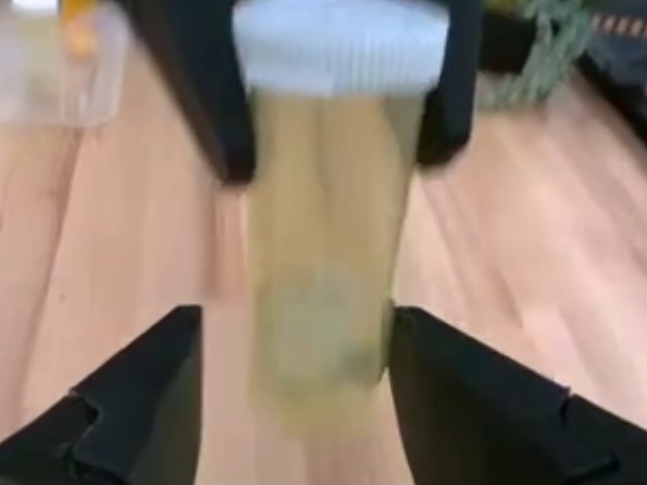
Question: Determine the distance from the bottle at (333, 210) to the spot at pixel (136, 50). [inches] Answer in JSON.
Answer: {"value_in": 17.5}

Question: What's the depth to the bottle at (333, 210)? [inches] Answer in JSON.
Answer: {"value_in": 3.6}

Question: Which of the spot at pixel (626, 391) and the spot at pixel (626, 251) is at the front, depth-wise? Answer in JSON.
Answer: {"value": "spot at pixel (626, 391)"}

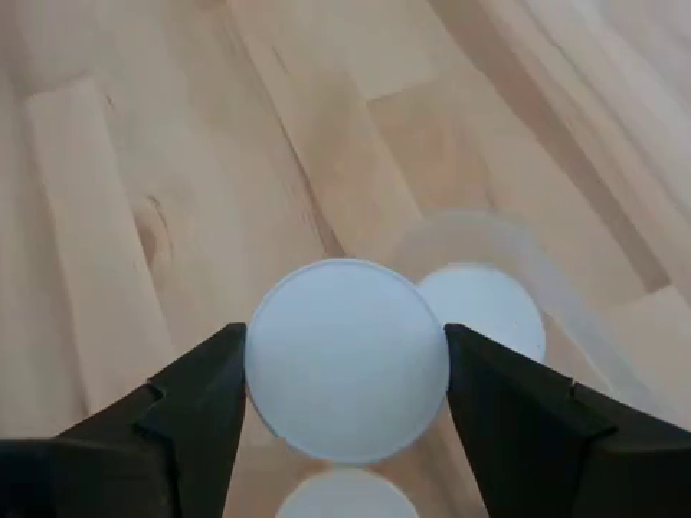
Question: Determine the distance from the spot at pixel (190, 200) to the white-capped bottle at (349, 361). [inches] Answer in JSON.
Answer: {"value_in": 6.6}

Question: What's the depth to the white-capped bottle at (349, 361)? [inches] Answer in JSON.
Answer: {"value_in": 4.0}

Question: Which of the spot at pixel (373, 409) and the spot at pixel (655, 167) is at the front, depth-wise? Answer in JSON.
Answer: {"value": "spot at pixel (373, 409)"}

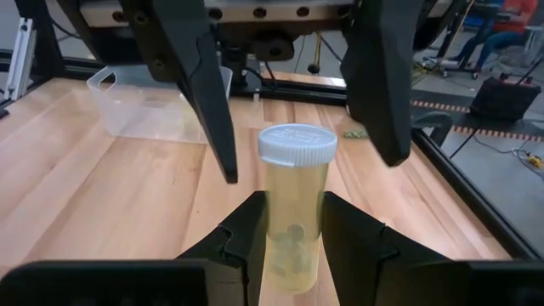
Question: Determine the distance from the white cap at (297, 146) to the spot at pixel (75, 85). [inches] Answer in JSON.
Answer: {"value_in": 24.1}

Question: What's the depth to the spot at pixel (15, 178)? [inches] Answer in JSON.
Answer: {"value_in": 12.9}

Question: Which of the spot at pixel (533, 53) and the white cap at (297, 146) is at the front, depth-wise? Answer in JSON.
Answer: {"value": "white cap at (297, 146)"}

